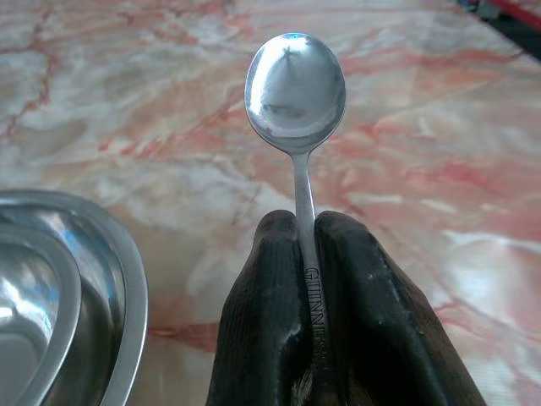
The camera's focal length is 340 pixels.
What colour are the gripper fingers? Black
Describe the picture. A black gripper holds a metal spoon upright over a pink and white marbled surface, with shiny metal dishes at the lower left.
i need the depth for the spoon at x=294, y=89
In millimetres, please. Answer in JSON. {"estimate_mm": 137}
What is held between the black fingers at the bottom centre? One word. Spoon
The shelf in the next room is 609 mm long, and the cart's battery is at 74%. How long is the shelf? The shelf is 609 mm long.
